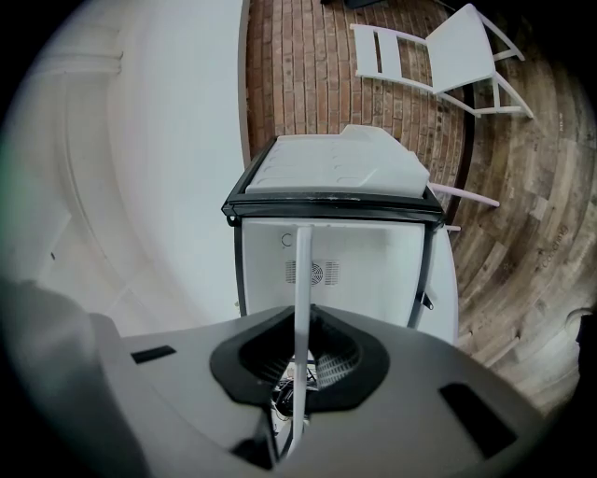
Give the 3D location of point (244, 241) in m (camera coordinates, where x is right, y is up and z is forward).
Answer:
(-0.128, -0.009, 0.310)

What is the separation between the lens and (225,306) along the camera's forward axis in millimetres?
1460

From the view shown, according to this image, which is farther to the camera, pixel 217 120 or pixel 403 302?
pixel 217 120

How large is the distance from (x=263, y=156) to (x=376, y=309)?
26.01 inches

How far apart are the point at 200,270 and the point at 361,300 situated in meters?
1.385

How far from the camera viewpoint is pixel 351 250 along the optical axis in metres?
0.481

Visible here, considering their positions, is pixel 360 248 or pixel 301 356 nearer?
pixel 301 356

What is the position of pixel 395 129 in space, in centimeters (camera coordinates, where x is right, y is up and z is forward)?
(52.4, 59.6, 57.6)

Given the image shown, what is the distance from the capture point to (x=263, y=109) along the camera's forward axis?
1.982ft

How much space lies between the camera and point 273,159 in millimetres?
371

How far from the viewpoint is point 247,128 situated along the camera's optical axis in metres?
0.627

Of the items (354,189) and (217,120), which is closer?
(354,189)

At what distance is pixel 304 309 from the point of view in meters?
0.087

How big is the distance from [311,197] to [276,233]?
0.923 ft

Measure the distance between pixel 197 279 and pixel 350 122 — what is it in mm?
1843

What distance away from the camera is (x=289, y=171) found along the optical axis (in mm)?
324

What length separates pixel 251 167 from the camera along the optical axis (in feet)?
1.082
